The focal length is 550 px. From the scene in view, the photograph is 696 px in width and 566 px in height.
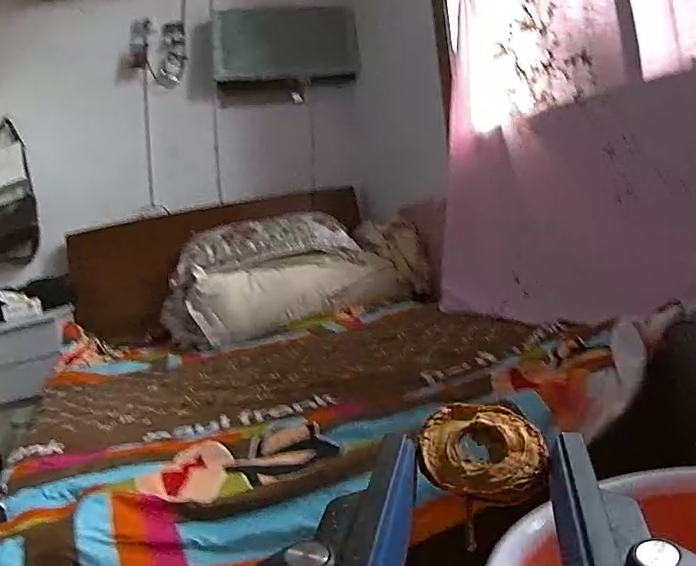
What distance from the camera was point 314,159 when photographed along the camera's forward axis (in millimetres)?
2683

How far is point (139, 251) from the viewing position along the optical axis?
229.7cm

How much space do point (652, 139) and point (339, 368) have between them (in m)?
0.933

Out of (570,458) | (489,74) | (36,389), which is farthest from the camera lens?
(36,389)

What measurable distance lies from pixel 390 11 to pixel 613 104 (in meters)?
1.398

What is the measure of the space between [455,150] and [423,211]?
44.0 cm

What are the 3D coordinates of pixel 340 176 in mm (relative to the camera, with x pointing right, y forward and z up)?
(-47, 2727, 533)

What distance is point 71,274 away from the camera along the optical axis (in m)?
2.205

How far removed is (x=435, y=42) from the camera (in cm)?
191.4

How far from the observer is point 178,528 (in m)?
0.545

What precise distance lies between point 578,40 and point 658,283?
27.62 inches

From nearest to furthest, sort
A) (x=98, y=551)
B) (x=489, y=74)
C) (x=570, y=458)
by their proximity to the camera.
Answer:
(x=570, y=458), (x=98, y=551), (x=489, y=74)

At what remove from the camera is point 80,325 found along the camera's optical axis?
216.1cm

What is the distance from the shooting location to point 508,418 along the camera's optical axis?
11.5cm

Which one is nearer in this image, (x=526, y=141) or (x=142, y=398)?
(x=142, y=398)

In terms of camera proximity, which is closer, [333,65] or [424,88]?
[424,88]

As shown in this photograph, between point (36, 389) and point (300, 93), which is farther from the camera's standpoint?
point (300, 93)

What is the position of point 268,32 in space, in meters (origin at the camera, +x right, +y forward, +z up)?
(-0.442, 2.497, 1.223)

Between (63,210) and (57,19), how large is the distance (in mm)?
960

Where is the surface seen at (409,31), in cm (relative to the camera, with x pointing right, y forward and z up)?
(21.1, 212.6, 105.7)

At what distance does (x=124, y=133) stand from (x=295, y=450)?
210.7cm

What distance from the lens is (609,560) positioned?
2.68 inches

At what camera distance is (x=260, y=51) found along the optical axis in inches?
97.79
